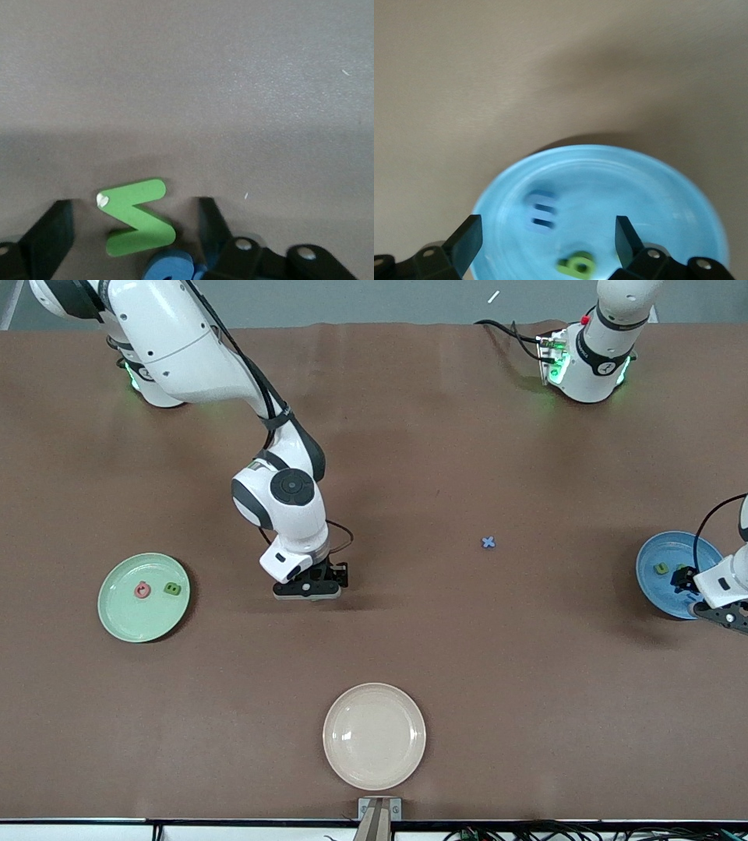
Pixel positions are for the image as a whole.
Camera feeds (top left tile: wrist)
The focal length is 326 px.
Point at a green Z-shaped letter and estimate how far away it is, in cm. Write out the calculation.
Location: (137, 219)
Opposite edges: (128, 184), (143, 251)
Span in the image = sqrt((143 - 128)^2 + (251 - 184)^2) = 69 px
Physical span ≈ 3.0 cm
Depth = focal length * physical span / span in the image = 326 * 3.0 / 69 = 14.2 cm
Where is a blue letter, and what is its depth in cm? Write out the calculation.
Location: (170, 274)
Opposite edges: (145, 270), (194, 270)
Span in the image = 194 - 145 = 49 px
Physical span ≈ 2.2 cm
Depth = focal length * physical span / span in the image = 326 * 2.2 / 49 = 14.6 cm
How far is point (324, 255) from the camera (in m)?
0.103
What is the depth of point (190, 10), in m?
0.162
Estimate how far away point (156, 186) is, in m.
0.147
